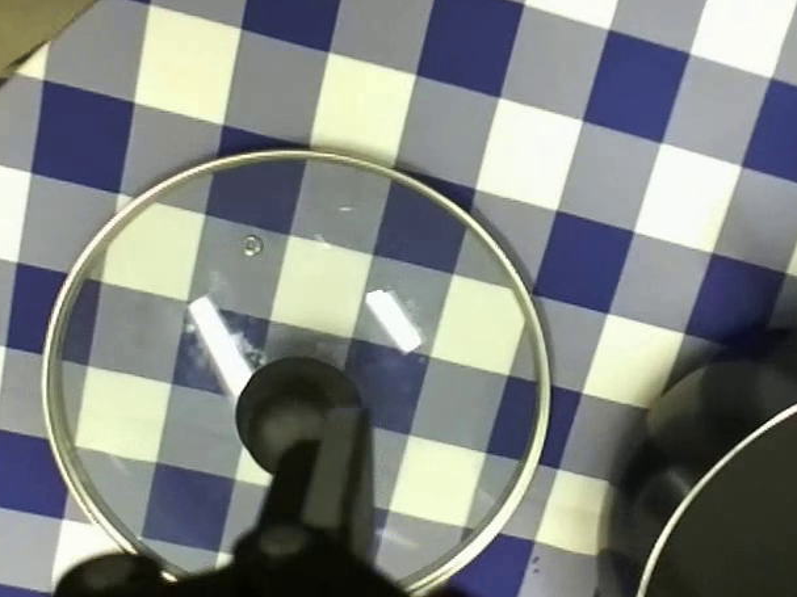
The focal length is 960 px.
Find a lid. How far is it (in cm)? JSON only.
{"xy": [289, 253], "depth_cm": 45.8}
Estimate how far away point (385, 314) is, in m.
0.469
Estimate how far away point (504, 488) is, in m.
0.504
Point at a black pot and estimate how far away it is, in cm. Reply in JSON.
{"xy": [762, 566], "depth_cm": 50.3}
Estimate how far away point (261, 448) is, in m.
0.426
